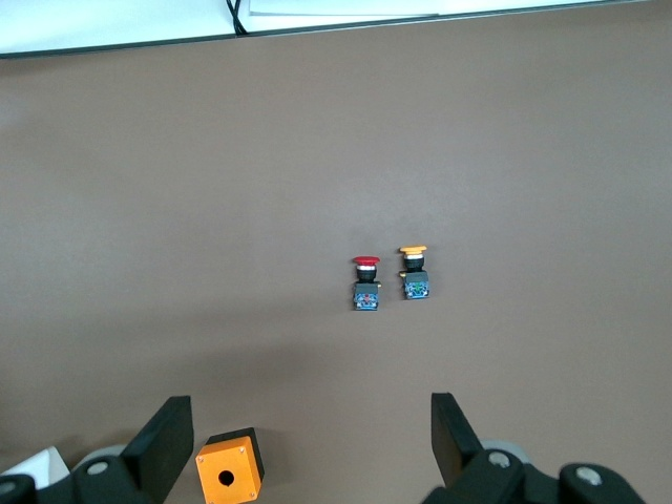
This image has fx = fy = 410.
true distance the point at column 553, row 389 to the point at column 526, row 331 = 10.0 centimeters
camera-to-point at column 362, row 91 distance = 61.4 centimeters
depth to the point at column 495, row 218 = 61.7 centimeters
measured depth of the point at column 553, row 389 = 62.1 centimeters
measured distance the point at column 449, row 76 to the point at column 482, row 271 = 30.1 centimeters
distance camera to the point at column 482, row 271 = 61.8 centimeters
